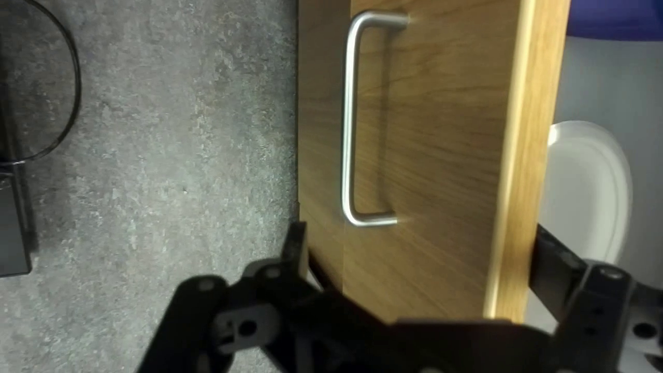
Is the surface at (171, 101) more than 66 cm from where the picture was taken?
[A] No
[B] Yes
Answer: [B]
closer one? the surface at (474, 337) / the surface at (155, 261)
[A] the surface at (155, 261)
[B] the surface at (474, 337)
Answer: [B]
Tell me the distance between the camera and the surface at (120, 152).
[A] 57.5 cm
[B] 85.7 cm
Answer: [B]
What depth does the camera see the surface at (59, 293) at?
[A] 88.5 cm
[B] 166.5 cm
Answer: [A]
Estimate the distance that separates the surface at (120, 152) and the surface at (155, 261).
[A] 46.5 cm
[B] 27.7 cm
[C] 131.5 cm
[D] 78.2 cm
Answer: [B]
does the camera sit more than 200 cm from the surface at (198, 252)
[A] Yes
[B] No
Answer: [B]
Report the depth value at the surface at (39, 253).
[A] 85.2 cm
[B] 53.3 cm
[C] 20.9 cm
[D] 33.4 cm
Answer: [A]
